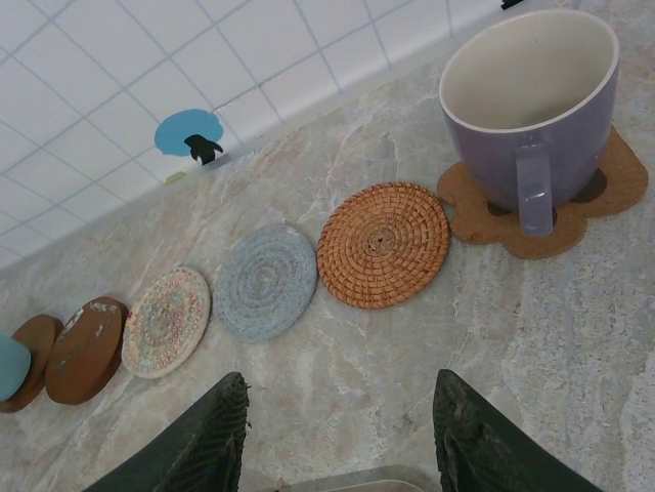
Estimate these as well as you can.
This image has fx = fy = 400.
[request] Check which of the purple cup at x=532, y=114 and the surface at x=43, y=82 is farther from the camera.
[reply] the surface at x=43, y=82
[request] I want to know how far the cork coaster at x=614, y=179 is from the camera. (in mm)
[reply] 246 millimetres
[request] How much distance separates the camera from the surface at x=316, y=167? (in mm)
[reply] 388 millimetres
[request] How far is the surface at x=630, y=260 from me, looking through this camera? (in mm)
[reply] 227 millimetres
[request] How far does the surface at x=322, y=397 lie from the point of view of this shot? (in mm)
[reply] 275 millimetres
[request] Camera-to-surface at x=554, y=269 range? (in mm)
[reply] 244 millimetres
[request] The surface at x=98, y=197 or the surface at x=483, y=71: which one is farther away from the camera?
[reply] the surface at x=98, y=197
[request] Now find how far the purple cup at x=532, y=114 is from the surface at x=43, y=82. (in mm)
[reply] 467 millimetres
